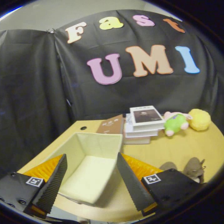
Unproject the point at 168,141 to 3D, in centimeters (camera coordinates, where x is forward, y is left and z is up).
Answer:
(45.7, -30.2, -16.9)

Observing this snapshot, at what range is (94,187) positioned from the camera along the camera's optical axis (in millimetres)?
269

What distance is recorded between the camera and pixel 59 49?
815mm

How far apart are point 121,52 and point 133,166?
0.950 metres

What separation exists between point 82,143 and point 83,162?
0.113 meters

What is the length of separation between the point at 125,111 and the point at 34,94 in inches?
32.24

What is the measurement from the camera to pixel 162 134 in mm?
517

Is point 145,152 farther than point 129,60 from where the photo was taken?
No

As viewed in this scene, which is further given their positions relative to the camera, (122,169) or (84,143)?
(84,143)

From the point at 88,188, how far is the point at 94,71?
98.6 cm

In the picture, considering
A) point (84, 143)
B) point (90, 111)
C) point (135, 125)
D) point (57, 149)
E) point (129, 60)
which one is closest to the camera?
point (57, 149)

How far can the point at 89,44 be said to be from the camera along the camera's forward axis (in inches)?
31.18

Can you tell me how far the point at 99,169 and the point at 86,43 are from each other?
1.169 m

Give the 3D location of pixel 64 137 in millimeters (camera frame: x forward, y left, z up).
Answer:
(667, 344, -217)

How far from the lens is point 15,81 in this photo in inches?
18.48

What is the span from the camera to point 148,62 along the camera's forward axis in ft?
2.435

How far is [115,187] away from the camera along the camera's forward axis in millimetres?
261

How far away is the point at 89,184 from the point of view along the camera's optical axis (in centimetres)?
28.2

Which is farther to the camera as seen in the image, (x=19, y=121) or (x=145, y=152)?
(x=19, y=121)

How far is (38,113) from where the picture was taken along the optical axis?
65.7 centimetres

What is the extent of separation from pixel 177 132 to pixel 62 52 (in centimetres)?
130.0

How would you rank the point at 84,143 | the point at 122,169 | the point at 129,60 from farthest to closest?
the point at 129,60 > the point at 84,143 > the point at 122,169

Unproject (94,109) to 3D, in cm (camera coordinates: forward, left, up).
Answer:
(101.0, 17.7, 3.5)
